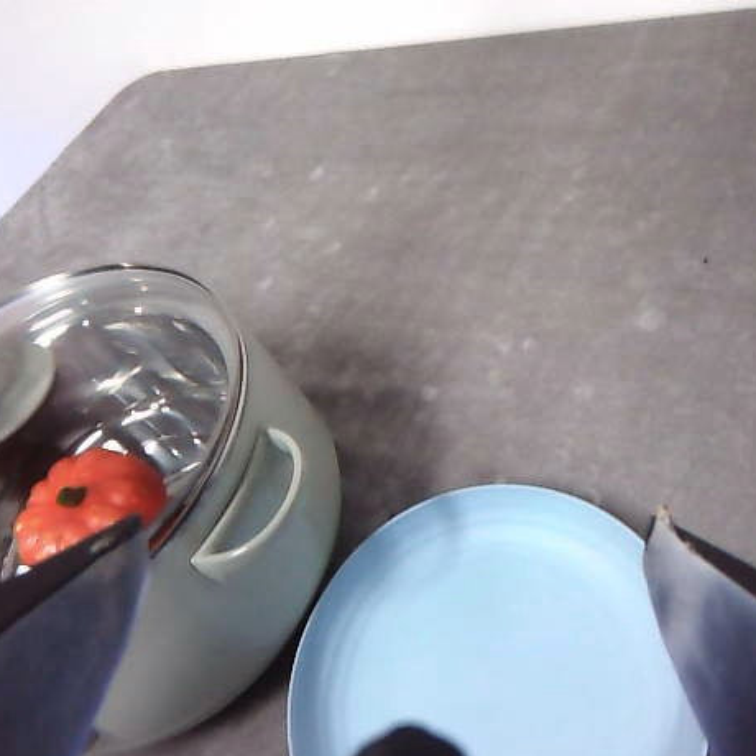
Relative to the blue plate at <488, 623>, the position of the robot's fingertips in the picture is higher.
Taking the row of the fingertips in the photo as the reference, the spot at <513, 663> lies below it.
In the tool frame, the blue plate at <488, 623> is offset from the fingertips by 48 mm right, 180 mm down and 202 mm forward.
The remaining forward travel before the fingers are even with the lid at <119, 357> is 329 mm.
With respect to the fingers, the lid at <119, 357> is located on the left.
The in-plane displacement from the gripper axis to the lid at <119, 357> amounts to 175 mm left and 76 mm down.
